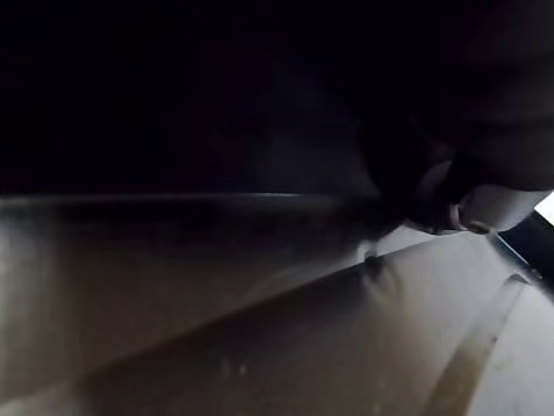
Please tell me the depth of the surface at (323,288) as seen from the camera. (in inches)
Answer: 3.8
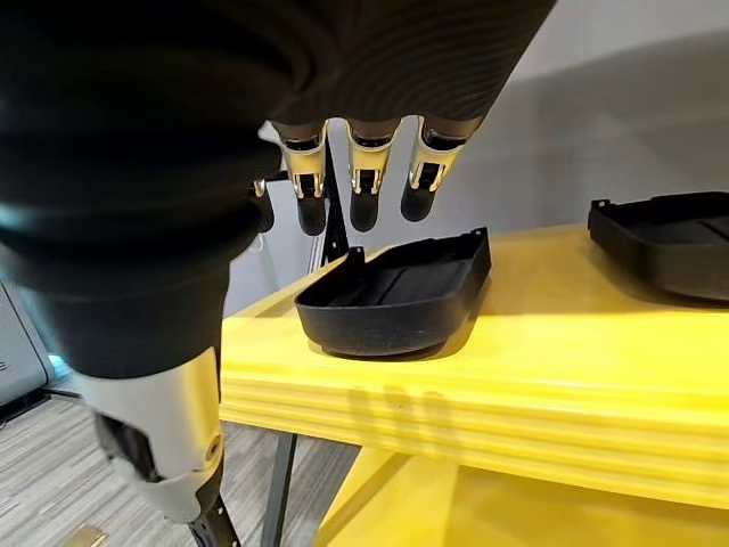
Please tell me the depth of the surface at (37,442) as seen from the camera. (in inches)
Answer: 56.6
